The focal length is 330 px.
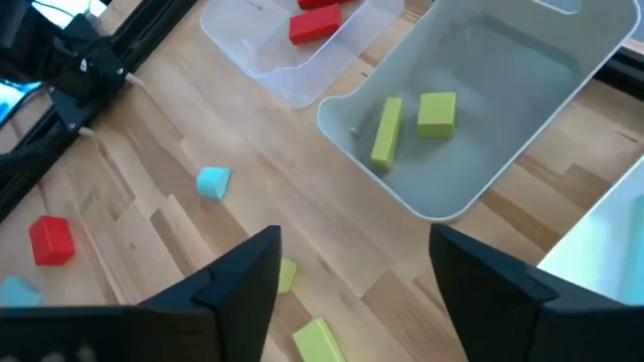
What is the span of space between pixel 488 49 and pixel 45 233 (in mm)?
569

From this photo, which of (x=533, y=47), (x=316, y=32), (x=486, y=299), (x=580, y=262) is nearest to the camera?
(x=486, y=299)

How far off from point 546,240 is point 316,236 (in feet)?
0.646

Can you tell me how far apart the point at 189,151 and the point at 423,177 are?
0.290 meters

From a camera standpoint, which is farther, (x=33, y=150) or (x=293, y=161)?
(x=33, y=150)

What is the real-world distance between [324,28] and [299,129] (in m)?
0.122

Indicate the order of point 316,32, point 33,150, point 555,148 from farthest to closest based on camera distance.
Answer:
point 33,150
point 316,32
point 555,148

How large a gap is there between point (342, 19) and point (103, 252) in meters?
0.422

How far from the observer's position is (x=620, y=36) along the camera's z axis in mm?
218

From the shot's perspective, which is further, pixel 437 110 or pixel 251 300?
pixel 437 110

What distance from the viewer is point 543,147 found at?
275 mm

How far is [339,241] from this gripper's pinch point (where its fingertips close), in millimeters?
210

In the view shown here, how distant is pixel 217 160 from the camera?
1.298 feet

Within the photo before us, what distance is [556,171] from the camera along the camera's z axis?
267 mm

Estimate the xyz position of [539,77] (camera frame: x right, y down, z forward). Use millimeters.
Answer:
(189, -93, 289)

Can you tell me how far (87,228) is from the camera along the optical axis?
44.0cm

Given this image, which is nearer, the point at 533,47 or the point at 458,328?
the point at 458,328

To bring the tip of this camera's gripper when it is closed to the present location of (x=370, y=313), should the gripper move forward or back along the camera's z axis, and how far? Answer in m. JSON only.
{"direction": "forward", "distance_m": 0.178}

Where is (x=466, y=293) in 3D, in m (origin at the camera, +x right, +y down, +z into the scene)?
(0.035, 0.028, 0.082)

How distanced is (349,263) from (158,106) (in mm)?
355

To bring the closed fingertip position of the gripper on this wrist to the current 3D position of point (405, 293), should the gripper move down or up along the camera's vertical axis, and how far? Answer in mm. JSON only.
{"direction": "down", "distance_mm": 78}

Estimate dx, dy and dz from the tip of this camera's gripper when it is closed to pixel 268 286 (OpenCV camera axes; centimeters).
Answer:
(-2.7, 1.0, -2.0)

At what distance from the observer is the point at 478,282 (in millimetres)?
77

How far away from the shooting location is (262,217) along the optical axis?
0.352m

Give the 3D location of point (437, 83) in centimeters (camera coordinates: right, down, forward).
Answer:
(10.8, -9.7, 32.2)

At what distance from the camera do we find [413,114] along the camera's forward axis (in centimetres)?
32.2

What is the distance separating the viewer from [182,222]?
387 millimetres
